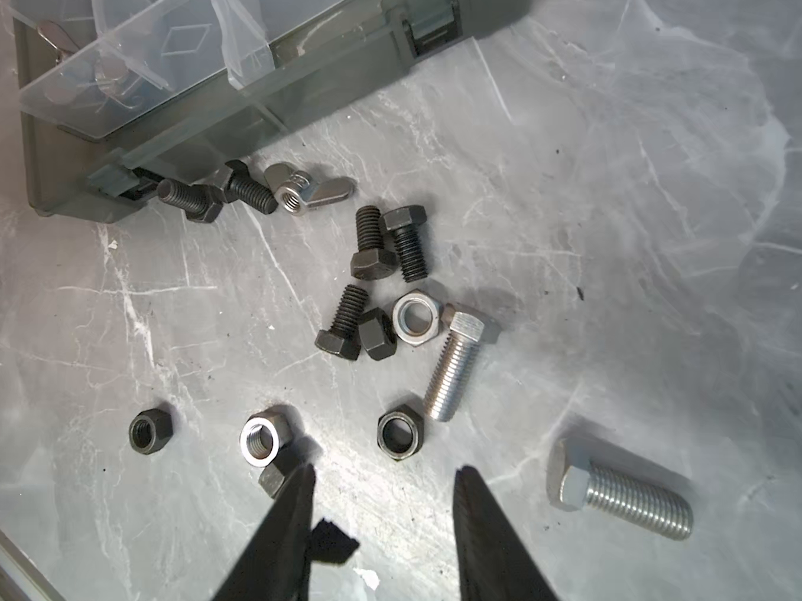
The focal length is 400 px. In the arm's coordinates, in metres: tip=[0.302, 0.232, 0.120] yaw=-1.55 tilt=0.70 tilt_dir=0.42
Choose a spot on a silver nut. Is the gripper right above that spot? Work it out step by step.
Silver nut: pixel (263, 438)
Going straight down, the gripper lands at: (443, 412)
Error right in the image ≈ -0.100 m
Error up in the image ≈ -0.020 m
Image right, in the arm's axes = (cos(yaw), sin(yaw)) = (cos(-1.55), sin(-1.55)) = (0.021, -1.000)
Image up, in the arm's axes = (-sin(yaw), cos(yaw)) = (1.000, 0.021)
Move = error right × image right + error up × image up = -0.100 × (0.021, -1.000) + (-0.020) × (1.000, 0.021) = (-0.022, 0.100) m
New position = tip + move = (0.302, 0.232) + (-0.022, 0.100) = (0.280, 0.332) m
Distance to move = √((-0.022)² + 0.100²) = 0.102 m
Lined up (within 0.02 m)? 0.102 ≥ 0.02, so no
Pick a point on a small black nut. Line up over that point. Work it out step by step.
Small black nut: pixel (270, 478)
Going straight down, the gripper lands at: (443, 412)
Error right in the image ≈ -0.085 m
Error up in the image ≈ -0.032 m
Image right, in the arm's axes = (cos(yaw), sin(yaw)) = (cos(-1.55), sin(-1.55)) = (0.021, -1.000)
Image up, in the arm's axes = (-sin(yaw), cos(yaw)) = (1.000, 0.021)
Move = error right × image right + error up × image up = -0.085 × (0.021, -1.000) + (-0.032) × (1.000, 0.021) = (-0.034, 0.084) m
New position = tip + move = (0.302, 0.232) + (-0.034, 0.084) = (0.268, 0.316) m
Distance to move = √((-0.034)² + 0.084²) = 0.091 m
Already lined up (within 0.02 m)? 0.091 ≥ 0.02, so no
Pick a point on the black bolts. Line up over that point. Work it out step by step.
Black bolts: pixel (374, 264)
Going straight down, the gripper lands at: (443, 412)
Error right in the image ≈ -0.030 m
Error up in the image ≈ 0.064 m
Image right, in the arm's axes = (cos(yaw), sin(yaw)) = (cos(-1.55), sin(-1.55)) = (0.021, -1.000)
Image up, in the arm's axes = (-sin(yaw), cos(yaw)) = (1.000, 0.021)
Move = error right × image right + error up × image up = -0.030 × (0.021, -1.000) + 0.064 × (1.000, 0.021) = (0.063, 0.031) m
New position = tip + move = (0.302, 0.232) + (0.063, 0.031) = (0.365, 0.263) m
Distance to move = √(0.063² + 0.031²) = 0.070 m
Already lined up (within 0.02 m)? 0.070 ≥ 0.02, so no
